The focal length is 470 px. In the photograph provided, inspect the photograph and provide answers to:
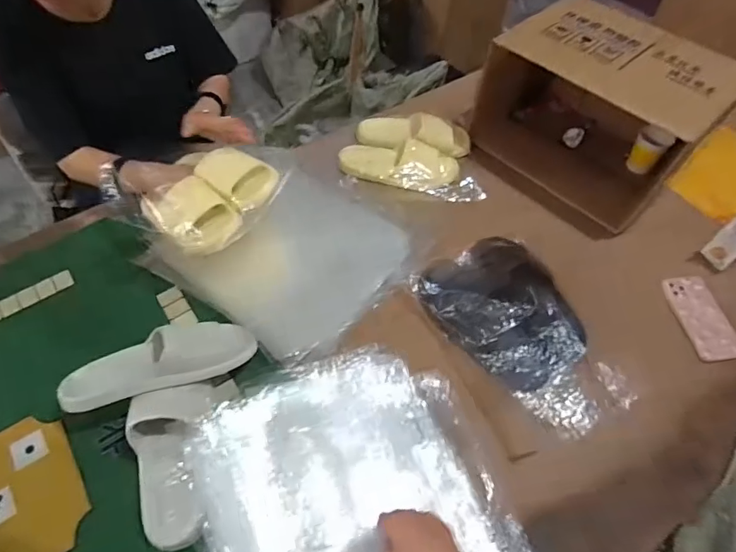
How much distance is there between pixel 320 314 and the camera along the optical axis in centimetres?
77.9

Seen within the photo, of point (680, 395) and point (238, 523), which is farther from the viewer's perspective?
point (680, 395)

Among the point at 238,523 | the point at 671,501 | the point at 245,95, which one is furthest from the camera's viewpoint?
the point at 245,95

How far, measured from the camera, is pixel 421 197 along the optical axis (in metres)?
0.910

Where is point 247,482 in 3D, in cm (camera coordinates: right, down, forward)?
(-15.6, 26.7, 61.2)

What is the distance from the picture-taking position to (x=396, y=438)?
67.5cm

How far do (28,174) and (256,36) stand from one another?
1.230 meters

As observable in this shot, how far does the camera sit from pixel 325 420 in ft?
2.231

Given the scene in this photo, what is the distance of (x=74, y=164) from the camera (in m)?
0.838

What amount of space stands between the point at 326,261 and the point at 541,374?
372 mm

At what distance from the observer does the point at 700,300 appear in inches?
31.96

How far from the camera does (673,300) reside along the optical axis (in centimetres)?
81.9

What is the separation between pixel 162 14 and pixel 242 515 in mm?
912

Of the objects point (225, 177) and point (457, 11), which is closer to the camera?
point (225, 177)

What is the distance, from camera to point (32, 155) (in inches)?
43.97

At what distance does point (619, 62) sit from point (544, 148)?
0.254 m

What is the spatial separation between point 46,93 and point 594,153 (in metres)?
1.095

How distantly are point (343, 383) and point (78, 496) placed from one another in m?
0.392

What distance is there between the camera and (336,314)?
2.574ft

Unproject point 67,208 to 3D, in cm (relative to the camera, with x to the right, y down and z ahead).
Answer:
(-73.2, -16.4, 115.5)

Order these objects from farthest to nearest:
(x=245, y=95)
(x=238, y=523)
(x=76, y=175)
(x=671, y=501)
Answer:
(x=245, y=95) > (x=76, y=175) > (x=671, y=501) > (x=238, y=523)

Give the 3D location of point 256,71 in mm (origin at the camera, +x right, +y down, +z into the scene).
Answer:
(-497, -915, 2118)

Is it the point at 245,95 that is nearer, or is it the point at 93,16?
the point at 93,16
